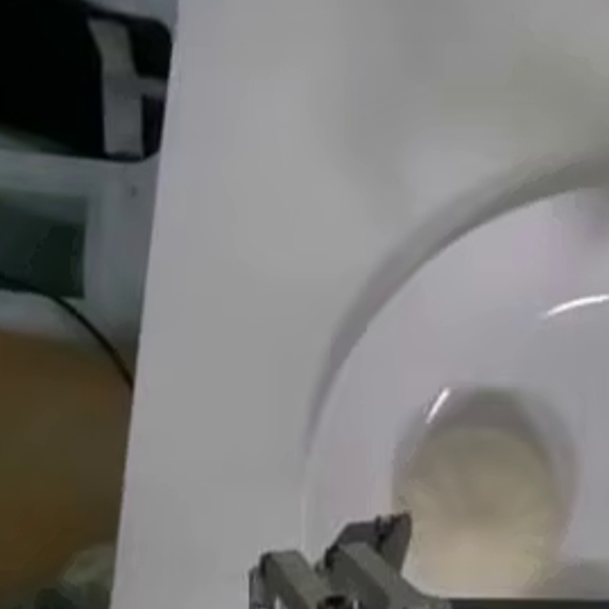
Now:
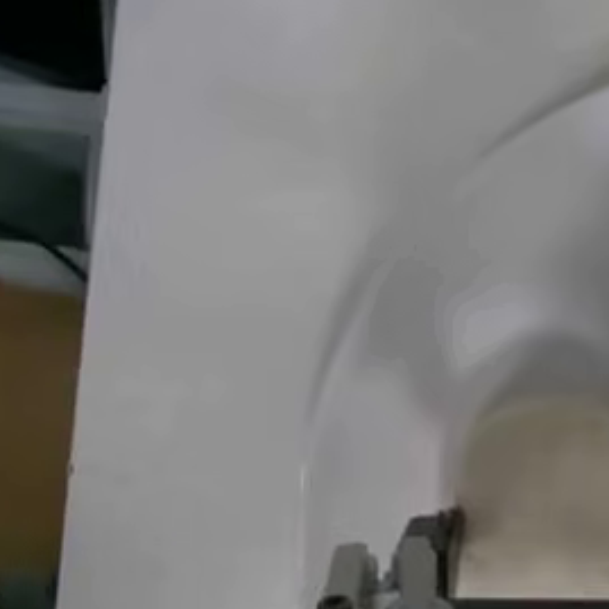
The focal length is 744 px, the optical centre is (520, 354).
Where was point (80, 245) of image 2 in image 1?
[82, 295]
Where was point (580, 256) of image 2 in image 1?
[500, 331]
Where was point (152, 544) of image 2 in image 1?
[185, 546]
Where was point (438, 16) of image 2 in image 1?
[397, 157]
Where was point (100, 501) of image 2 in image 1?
[145, 514]
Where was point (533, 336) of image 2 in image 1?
[467, 388]
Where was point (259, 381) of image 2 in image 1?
[266, 422]
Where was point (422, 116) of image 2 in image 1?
[386, 228]
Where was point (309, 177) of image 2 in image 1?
[303, 272]
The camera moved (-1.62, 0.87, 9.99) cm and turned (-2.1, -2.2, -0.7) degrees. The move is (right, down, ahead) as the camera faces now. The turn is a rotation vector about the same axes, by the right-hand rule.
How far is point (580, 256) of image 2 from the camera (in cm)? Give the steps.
Same point in image 1: (500, 331)
Lens distortion: small
With the camera's turn undone = (500, 331) rotated by (2.1, 2.2, 0.7) degrees = (529, 304)
Disparity in x = 529 − 580 = -51 px
Pixels from centre = 529 − 520 = 9 px
Depth = (focal length × move right − pixels from centre × move ahead) / disparity = (744 × (-1.62) − 9 × 9.99) / (-51) = (-1205.28 − 89.91) / (-51) = -1295.19 / (-51) = 25.4 cm
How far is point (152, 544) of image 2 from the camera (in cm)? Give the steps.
Same point in image 1: (185, 546)
Lens distortion: small
With the camera's turn undone = (185, 546) rotated by (2.1, 2.2, 0.7) degrees = (219, 510)
Disparity in x = 219 − 152 = 67 px
Pixels from centre = 219 − 520 = -301 px
Depth = (focal length × move right − pixels from centre × move ahead) / disparity = (744 × (-1.62) − (-301) × 9.99) / 67 = (-1205.28 − (-3006.99)) / 67 = 1801.71 / 67 = 26.9 cm
